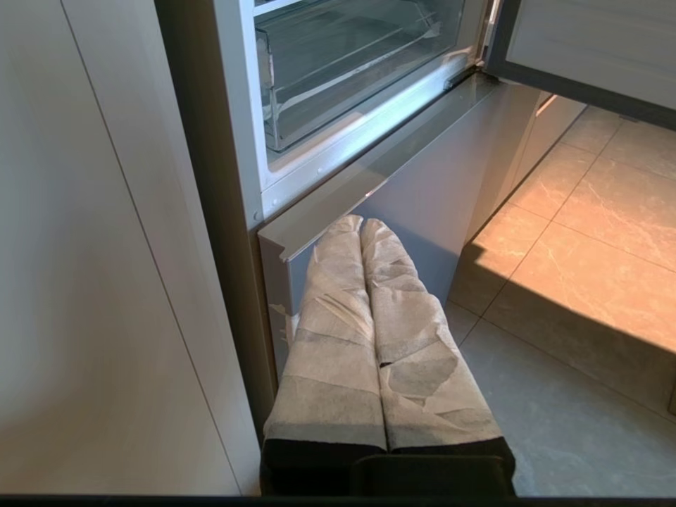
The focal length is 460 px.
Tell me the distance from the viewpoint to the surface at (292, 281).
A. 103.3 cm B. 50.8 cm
B. 50.8 cm
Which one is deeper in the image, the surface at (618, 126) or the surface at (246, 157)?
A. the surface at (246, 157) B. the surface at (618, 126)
B. the surface at (618, 126)
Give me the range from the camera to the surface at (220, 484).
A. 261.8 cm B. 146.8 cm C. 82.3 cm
C. 82.3 cm
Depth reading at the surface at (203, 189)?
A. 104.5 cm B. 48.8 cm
B. 48.8 cm
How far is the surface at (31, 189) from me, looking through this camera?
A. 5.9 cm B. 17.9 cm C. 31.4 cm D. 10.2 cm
C. 31.4 cm
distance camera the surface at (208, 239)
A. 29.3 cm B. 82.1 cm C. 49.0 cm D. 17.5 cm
C. 49.0 cm
